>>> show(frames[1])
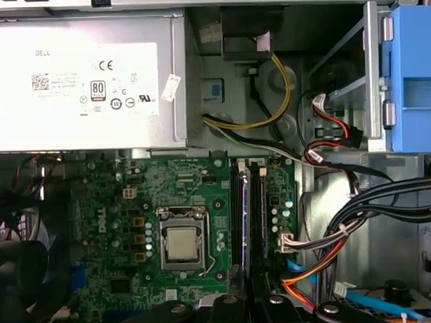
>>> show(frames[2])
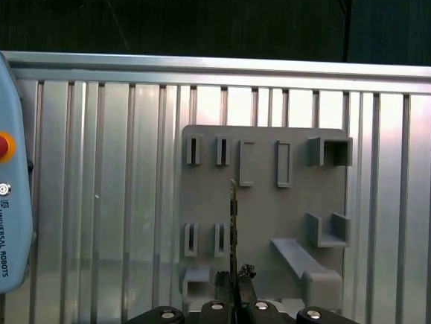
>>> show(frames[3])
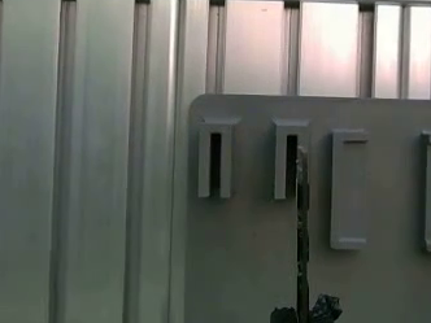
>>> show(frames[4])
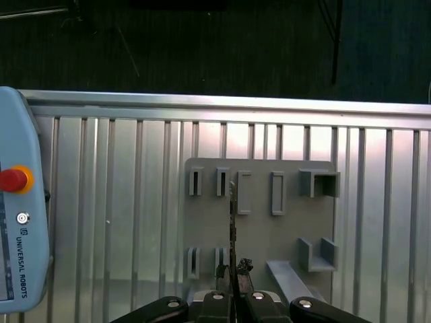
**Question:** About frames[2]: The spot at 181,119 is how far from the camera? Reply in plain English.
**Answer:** The range from the camera to the spot at 181,119 is 37.8 cm.

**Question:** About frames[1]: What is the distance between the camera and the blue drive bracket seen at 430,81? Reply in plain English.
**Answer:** By my estimate, the blue drive bracket seen at 430,81 is 16.9 cm from the camera.

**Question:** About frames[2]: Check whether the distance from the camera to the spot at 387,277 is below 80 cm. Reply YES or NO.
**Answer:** YES

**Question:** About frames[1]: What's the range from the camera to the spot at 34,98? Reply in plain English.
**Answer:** Along the camera's viewing axis, the spot at 34,98 is 18.6 cm out.

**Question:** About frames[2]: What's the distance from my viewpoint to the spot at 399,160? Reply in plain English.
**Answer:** The depth at the spot at 399,160 is 38.2 cm.

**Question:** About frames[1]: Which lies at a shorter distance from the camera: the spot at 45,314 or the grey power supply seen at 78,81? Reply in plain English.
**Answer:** In the depth comparison of the spot at 45,314 and the grey power supply seen at 78,81, the closer one is the grey power supply seen at 78,81.

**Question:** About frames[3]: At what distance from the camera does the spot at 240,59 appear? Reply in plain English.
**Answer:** The spot at 240,59 is at a depth of 26.7 cm.

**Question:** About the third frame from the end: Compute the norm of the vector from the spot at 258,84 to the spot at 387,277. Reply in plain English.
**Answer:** The real-world distance between the spot at 258,84 and the spot at 387,277 is approximately 30.0 cm.

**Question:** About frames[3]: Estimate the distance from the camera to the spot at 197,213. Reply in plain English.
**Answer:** The spot at 197,213 appears at a camera distance of 27.1 cm.

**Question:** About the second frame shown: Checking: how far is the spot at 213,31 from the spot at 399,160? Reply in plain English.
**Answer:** The straight-line distance between the spot at 213,31 and the spot at 399,160 is 97.8 cm.

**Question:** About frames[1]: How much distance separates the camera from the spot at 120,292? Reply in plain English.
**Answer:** The depth of the spot at 120,292 is 33.0 cm.

